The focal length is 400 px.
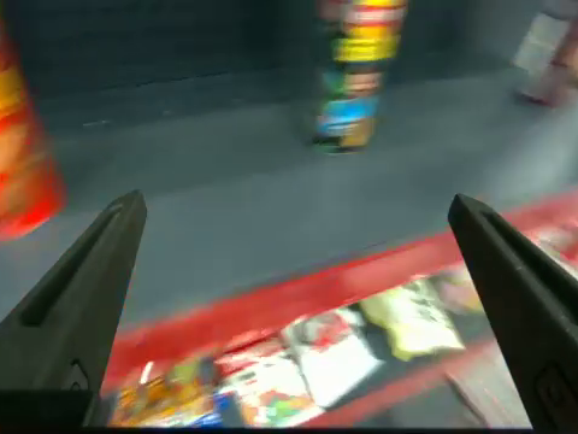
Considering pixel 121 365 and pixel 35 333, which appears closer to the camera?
pixel 35 333

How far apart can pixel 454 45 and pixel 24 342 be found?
73.5 cm

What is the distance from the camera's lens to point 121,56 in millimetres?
435

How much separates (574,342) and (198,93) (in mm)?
492

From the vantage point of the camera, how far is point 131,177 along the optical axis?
16.09 inches

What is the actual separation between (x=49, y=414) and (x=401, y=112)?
1.884ft

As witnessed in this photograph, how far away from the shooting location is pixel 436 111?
0.58 m

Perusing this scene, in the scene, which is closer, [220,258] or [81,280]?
[81,280]

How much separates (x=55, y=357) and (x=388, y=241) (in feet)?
1.08

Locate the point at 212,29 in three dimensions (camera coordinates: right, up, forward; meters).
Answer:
(-0.091, 0.220, 0.463)

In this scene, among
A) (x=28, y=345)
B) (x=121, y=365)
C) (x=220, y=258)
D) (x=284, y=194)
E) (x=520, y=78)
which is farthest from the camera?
(x=520, y=78)

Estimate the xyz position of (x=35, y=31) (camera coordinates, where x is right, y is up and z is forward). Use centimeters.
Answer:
(-25.5, 18.6, 38.6)

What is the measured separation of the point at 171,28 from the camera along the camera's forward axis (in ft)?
1.45

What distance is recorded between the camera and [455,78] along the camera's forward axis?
0.69 m

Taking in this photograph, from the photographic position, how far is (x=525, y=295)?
93mm

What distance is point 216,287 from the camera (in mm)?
313

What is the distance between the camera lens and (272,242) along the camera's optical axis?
35.7 centimetres

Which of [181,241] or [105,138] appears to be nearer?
[181,241]

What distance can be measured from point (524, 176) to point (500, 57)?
0.36 metres

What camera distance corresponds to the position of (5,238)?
1.094 feet

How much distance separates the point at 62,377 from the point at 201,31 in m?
0.46

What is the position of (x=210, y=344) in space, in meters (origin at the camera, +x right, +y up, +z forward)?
(-0.062, -0.098, 0.303)

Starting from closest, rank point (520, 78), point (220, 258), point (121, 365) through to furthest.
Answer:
point (121, 365)
point (220, 258)
point (520, 78)
